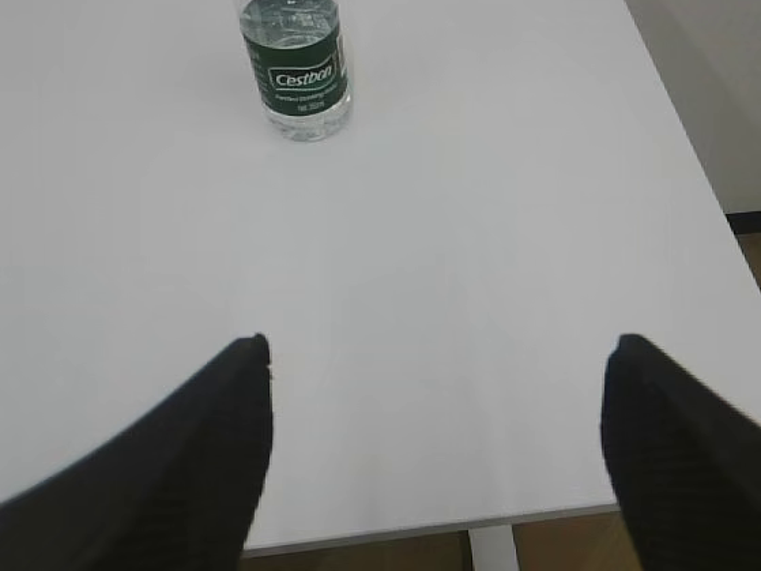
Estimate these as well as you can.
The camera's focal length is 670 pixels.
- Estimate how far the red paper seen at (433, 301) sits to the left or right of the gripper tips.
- Not in the image.
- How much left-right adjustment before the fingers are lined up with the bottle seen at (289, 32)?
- 0.074 meters left.
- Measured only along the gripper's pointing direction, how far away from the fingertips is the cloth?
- Not found.
